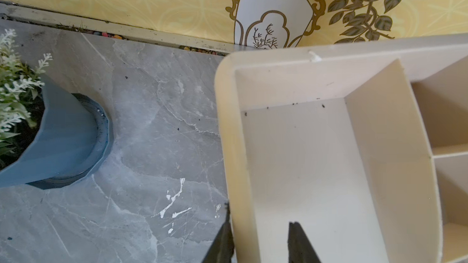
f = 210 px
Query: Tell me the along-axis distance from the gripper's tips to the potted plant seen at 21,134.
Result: 0.111 meters
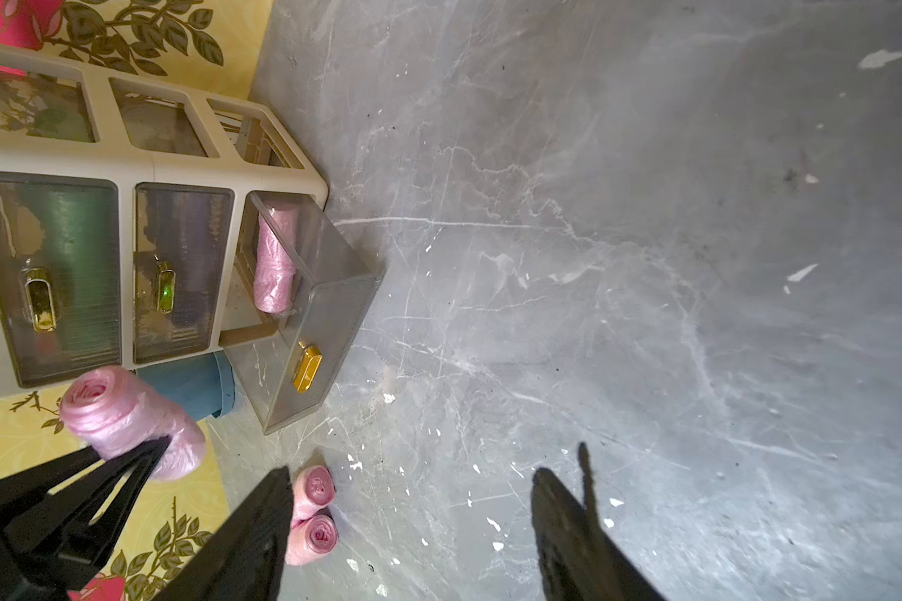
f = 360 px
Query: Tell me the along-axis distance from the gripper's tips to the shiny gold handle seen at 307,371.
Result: 0.185 meters
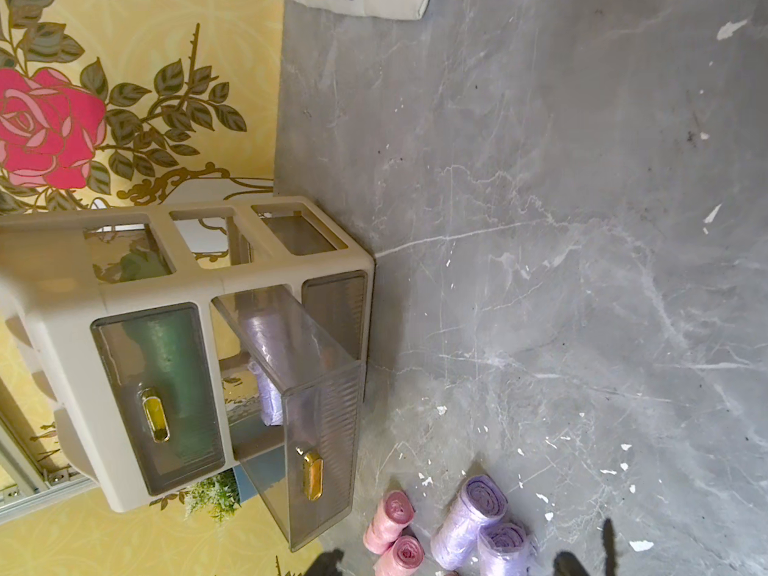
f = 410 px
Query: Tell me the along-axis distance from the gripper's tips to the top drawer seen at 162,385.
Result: 0.222 meters
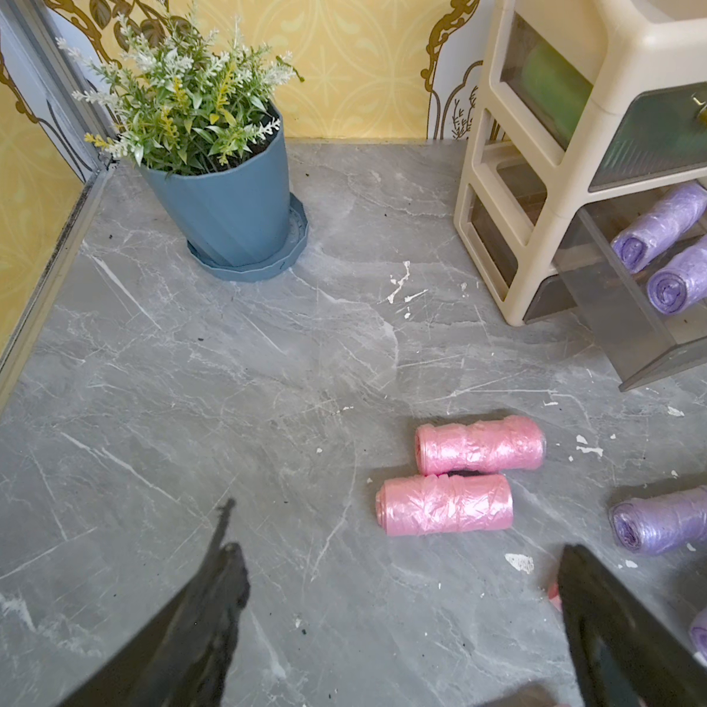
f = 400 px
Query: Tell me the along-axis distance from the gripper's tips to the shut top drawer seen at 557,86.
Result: 0.263 meters
